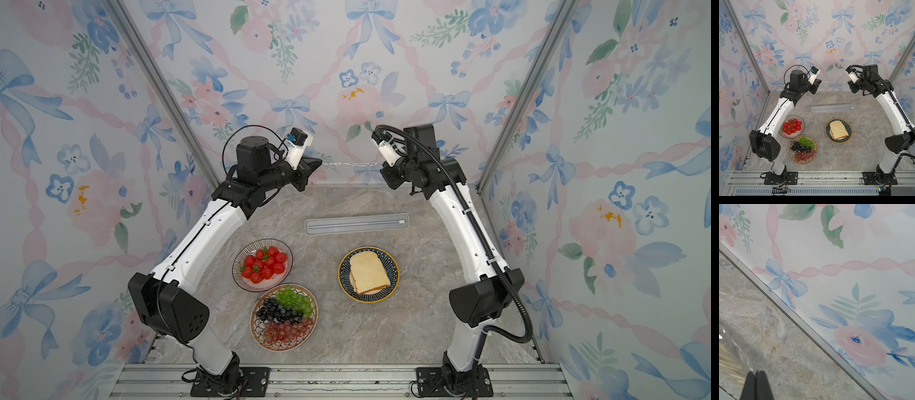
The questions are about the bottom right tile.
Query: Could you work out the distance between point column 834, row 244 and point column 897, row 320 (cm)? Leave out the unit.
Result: 21.7
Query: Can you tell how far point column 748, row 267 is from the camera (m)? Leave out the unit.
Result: 0.539
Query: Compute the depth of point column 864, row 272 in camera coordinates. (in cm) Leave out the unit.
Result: 41.5
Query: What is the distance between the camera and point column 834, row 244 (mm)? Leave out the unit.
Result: 391
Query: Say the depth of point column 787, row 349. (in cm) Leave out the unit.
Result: 51.5
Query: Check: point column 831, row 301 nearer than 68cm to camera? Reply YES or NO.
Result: YES
